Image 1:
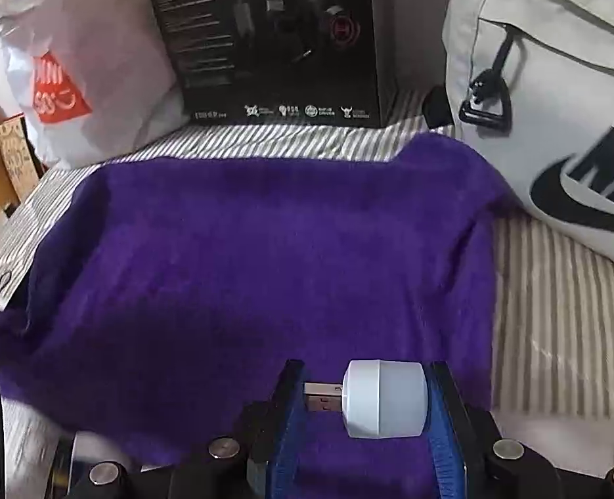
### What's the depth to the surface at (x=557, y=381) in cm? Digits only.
18

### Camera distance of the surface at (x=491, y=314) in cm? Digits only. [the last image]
18

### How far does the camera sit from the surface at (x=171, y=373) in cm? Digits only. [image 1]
22

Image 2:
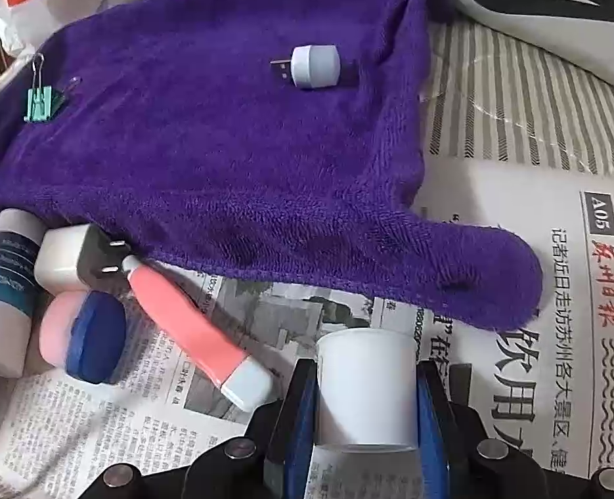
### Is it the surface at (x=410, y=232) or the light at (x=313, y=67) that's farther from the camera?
light at (x=313, y=67)

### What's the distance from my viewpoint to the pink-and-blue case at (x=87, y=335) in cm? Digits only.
13

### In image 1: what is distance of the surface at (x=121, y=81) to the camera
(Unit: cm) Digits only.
35

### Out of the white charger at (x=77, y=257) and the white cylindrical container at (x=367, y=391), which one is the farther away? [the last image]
white charger

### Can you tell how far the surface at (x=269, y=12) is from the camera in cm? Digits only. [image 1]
30

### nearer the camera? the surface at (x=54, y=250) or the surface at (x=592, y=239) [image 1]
surface at (x=592, y=239)

